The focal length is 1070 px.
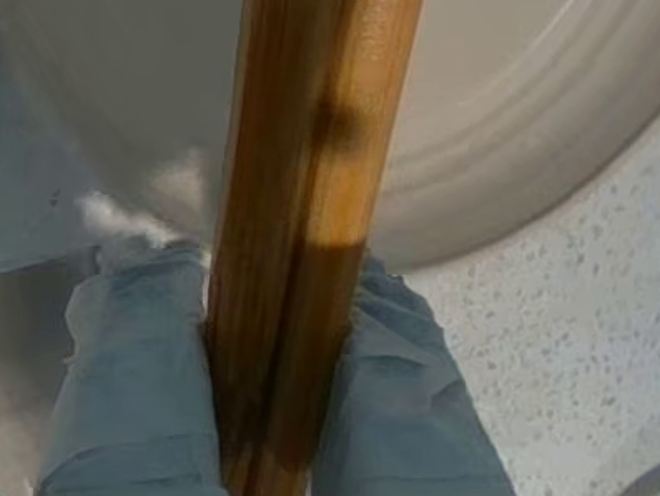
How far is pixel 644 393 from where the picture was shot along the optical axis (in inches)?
15.64

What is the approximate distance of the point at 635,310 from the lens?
37.4cm

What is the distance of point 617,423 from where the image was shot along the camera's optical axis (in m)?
0.397

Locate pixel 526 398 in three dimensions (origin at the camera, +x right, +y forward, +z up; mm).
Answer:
(62, 365, -50)

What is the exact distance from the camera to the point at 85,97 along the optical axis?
22.3 cm

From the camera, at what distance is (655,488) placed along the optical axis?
16.69 inches

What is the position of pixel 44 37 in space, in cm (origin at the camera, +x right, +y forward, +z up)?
(-5.8, 21.5, 4.3)

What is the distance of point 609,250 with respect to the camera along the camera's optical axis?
0.355m

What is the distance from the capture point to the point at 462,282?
326 millimetres

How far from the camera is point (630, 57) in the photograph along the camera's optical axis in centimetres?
29.6

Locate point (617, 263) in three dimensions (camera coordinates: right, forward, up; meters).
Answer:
(0.088, 0.359, -0.006)

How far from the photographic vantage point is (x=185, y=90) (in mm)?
244
